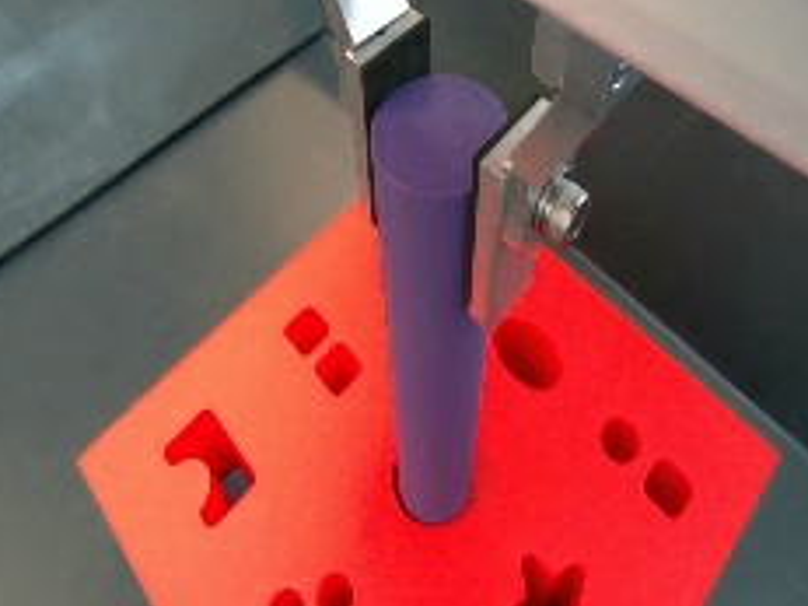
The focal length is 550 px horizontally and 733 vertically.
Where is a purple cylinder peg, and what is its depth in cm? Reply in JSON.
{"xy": [428, 138], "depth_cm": 12.4}
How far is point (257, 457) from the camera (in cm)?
24.6
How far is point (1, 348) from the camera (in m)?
0.329
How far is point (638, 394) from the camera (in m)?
0.258
